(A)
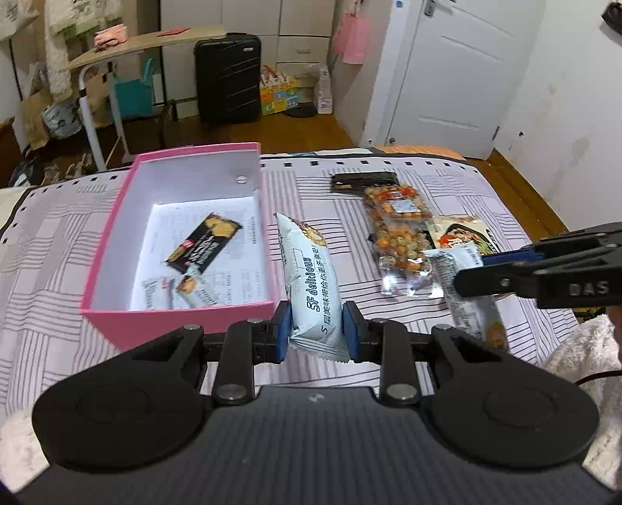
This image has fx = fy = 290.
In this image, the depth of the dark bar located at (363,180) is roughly 20.4 in.
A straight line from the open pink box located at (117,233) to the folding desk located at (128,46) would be 31.6 in long.
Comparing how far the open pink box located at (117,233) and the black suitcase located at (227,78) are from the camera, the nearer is the open pink box.
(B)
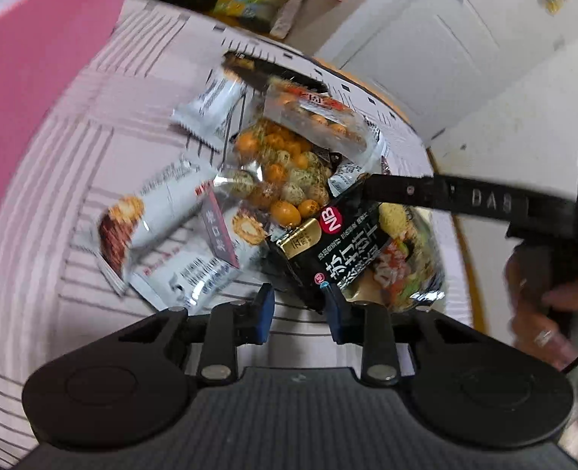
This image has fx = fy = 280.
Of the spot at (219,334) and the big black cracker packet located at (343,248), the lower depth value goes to the spot at (219,334).
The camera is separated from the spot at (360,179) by 7.5 in.
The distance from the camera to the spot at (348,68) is 46.5 in.
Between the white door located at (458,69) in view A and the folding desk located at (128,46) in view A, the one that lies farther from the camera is the white door.
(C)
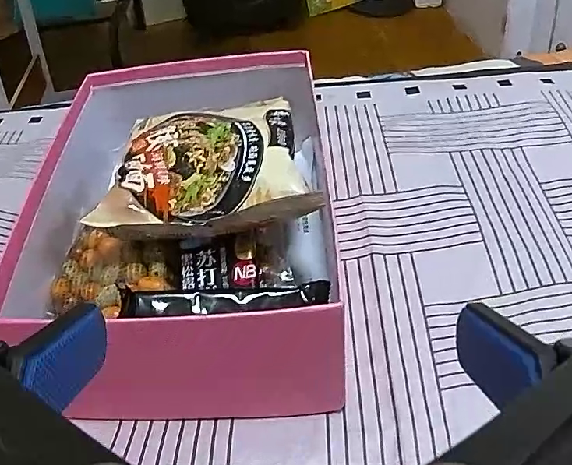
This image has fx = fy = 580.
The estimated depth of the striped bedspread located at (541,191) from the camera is 19.5 in.
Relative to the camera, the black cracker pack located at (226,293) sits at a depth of 14.4 in.
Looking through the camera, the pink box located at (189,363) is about 12.5 in away.
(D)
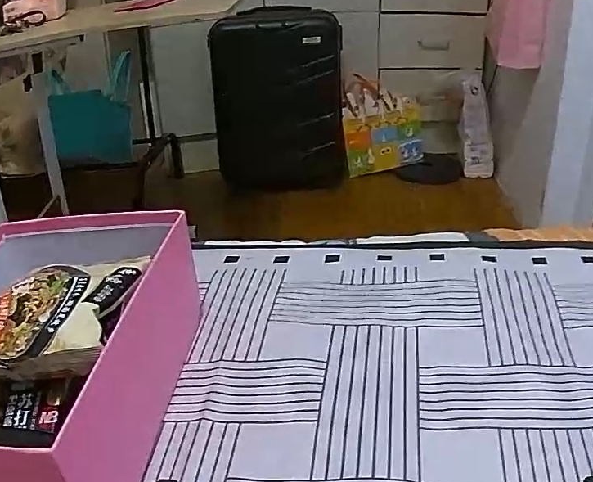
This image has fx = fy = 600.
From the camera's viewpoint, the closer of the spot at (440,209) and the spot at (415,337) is the spot at (415,337).
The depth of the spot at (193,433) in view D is 17.6 in.
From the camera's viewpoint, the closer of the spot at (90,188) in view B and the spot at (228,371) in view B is the spot at (228,371) in view B.
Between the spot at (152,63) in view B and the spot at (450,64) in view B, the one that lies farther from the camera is the spot at (450,64) in view B.
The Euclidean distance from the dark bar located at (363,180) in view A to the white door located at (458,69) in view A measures 51.1 in.
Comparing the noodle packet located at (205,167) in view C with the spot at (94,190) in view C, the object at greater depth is the spot at (94,190) in view C.
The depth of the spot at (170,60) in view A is 50.1 in.
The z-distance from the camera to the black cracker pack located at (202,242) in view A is 16.1 in.
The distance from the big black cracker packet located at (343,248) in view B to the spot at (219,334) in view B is 4.4 in.
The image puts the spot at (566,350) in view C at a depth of 3.9 in.
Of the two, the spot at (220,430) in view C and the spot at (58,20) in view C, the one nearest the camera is the spot at (220,430) in view C.
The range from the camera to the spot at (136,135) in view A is 49.8 in.
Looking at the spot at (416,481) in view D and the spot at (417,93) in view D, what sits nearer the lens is the spot at (416,481) in view D.
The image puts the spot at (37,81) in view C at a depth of 54.1 in.
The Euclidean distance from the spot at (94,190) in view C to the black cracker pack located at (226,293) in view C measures 8.2 in.
